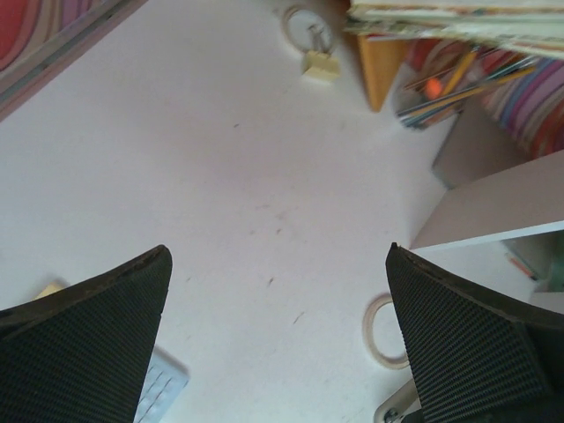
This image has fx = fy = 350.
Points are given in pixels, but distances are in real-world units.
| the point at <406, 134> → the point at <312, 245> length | 268 millimetres |
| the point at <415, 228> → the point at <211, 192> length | 317 millimetres |
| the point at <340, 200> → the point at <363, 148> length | 99 millimetres |
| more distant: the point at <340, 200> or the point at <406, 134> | The point at <406, 134> |
